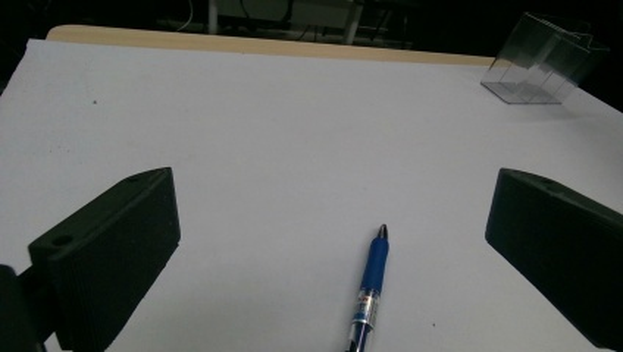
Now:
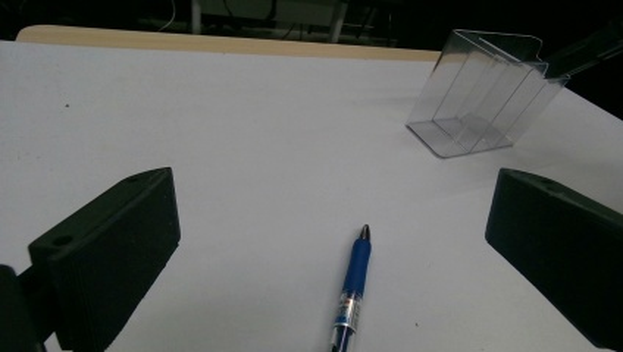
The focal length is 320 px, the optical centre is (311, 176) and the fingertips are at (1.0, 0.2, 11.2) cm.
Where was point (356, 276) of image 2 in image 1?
[374, 274]
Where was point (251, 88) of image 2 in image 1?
[270, 88]
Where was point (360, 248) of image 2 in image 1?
[378, 247]
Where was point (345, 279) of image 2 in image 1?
[362, 277]
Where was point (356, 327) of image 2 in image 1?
[374, 325]
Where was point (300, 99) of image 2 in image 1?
[317, 99]
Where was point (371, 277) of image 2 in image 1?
[389, 276]
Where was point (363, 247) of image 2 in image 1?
[381, 246]
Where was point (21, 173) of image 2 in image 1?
[53, 166]
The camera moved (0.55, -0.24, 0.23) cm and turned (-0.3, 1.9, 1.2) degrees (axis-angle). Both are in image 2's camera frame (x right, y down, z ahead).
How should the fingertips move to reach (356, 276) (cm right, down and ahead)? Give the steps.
Match in image 1: (374, 274)
Lens distortion: small
Without the rotation = (374, 274) rotated by (0.3, -1.9, -1.2) degrees = (365, 270)
Shift in x = 365 - 356 = 9 px, too small to triangulate
Depth by eye ~ 18.4 cm
Right of the camera = (x - centre x) * depth / focal length = (356 - 311) * 18.4 / 320 = 2.6 cm
Down from the camera = (y - centre y) * depth / focal length = (276 - 176) * 18.4 / 320 = 5.7 cm
Offset = (right, down, depth) - fingertips = (2.6, 5.7, 18.4) - (1.0, 0.2, 11.2) = (1.6, 5.5, 7.2) cm
Between the fingers? no
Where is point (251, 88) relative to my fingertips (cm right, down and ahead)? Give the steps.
Match in image 1: (270, 88)
Lens distortion: small
Without the rotation = (270, 88) rotated by (0.3, -1.9, -1.2) degrees = (257, 87)
Shift in x = 257 - 251 = 6 px, too small to triangulate
Depth by eye ~ 32.7 cm
Right of the camera = (x - centre x) * depth / focal length = (251 - 311) * 32.7 / 320 = -6.1 cm
Down from the camera = (y - centre y) * depth / focal length = (88 - 176) * 32.7 / 320 = -9.0 cm
Offset = (right, down, depth) - fingertips = (-6.1, -9.0, 32.7) - (1.0, 0.2, 11.2) = (-7.1, -9.2, 21.5) cm
Between the fingers? no
